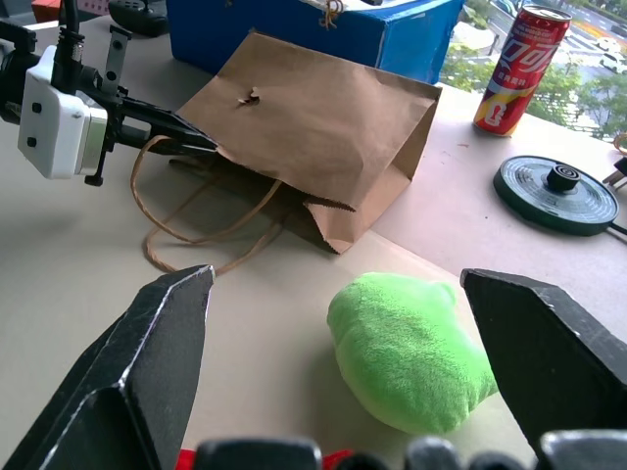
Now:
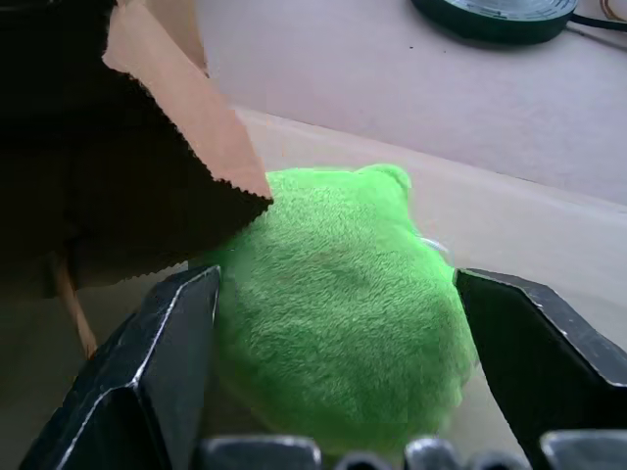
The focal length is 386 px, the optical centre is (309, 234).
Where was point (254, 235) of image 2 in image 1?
[374, 302]
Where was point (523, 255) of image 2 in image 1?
hidden
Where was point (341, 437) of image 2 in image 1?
[395, 398]
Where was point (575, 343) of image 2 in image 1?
on the gripper
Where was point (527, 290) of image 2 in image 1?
on the gripper
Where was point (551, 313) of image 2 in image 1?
on the gripper
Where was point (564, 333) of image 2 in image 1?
on the gripper
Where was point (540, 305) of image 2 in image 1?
on the gripper
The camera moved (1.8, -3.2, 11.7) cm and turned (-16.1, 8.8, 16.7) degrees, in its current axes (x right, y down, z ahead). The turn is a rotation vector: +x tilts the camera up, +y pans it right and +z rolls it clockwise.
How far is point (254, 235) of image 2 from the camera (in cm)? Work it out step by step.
Same point in image 1: (374, 302)
Lens distortion: small
Corrected for the turn = (374, 302) rotated by (16.1, -8.8, -16.7) degrees = (315, 181)
Parallax in x = 315 − 254 = 61 px
Pixels from centre = 315 − 309 = 6 px
Depth = (focal length × move right − pixels from centre × move ahead) / parallax = (386 × 1.8 − 6 × 11.7) / 61 = (694.8 − 70.2) / 61 = 624.6 / 61 = 10.2 cm
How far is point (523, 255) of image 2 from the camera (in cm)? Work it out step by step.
Same point in image 1: hidden, so can't triangulate
Depth by eye ≈ 15.4 cm
